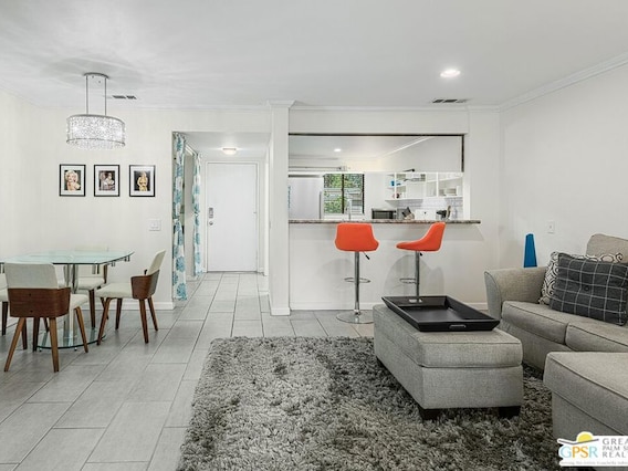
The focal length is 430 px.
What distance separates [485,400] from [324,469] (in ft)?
3.34

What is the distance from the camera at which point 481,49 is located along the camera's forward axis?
339 centimetres

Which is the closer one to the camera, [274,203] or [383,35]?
[383,35]

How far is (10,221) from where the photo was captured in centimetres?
437

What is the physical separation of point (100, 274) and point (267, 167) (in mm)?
3627

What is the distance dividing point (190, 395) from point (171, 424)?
387 mm

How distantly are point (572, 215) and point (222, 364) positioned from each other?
3.43 metres

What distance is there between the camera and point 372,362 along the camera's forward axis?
3.32m

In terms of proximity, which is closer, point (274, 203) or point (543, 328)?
point (543, 328)

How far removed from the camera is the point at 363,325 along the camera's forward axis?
455 centimetres

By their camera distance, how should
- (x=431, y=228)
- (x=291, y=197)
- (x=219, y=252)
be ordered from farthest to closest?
(x=219, y=252) → (x=291, y=197) → (x=431, y=228)

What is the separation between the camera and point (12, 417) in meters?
2.44

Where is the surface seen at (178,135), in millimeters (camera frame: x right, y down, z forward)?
(-1698, -1254, 5388)

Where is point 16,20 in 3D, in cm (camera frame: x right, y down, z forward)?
(-196, -141, 281)

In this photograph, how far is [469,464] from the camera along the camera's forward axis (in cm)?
197

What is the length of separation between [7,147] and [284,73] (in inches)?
115

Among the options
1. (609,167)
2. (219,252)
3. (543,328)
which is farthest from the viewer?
(219,252)

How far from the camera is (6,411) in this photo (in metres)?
2.51

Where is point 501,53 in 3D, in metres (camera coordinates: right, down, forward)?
(1.50, -1.46, 3.50)

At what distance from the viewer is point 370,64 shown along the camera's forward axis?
3.72 metres

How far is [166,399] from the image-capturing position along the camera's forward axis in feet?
8.92

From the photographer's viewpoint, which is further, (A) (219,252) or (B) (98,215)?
(A) (219,252)

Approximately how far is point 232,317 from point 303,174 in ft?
6.28
